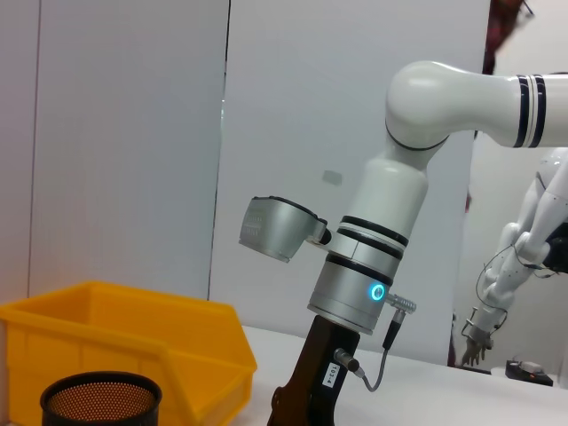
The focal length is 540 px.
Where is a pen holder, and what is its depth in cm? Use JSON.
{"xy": [99, 398], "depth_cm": 42.6}
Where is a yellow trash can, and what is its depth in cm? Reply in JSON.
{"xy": [133, 342], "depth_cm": 46.5}
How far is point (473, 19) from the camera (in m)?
0.788
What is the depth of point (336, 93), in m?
0.853
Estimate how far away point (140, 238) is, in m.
0.733
